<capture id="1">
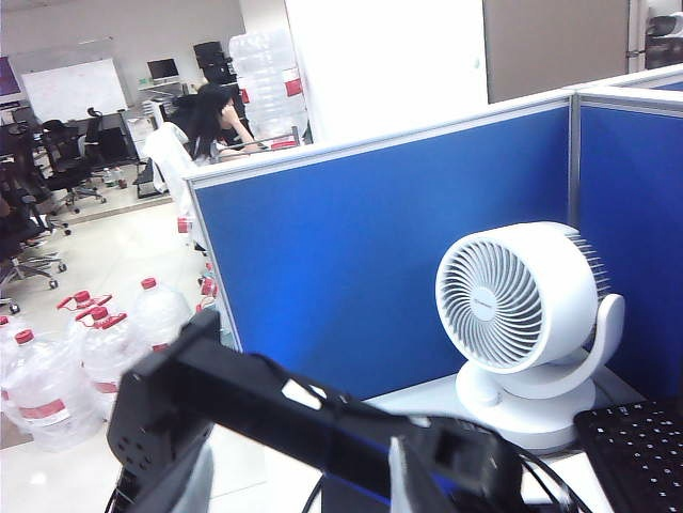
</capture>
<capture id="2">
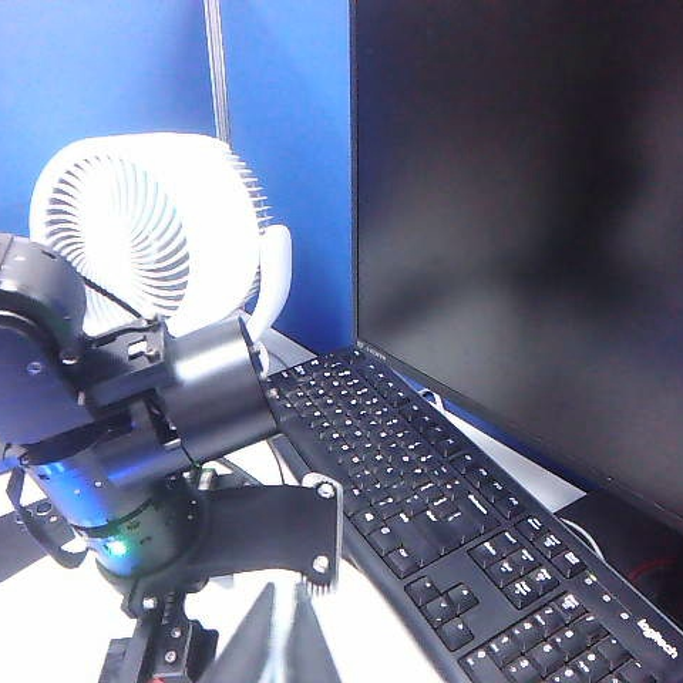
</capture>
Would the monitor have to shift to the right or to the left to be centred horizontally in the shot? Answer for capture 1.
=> right
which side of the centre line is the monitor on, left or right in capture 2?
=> right
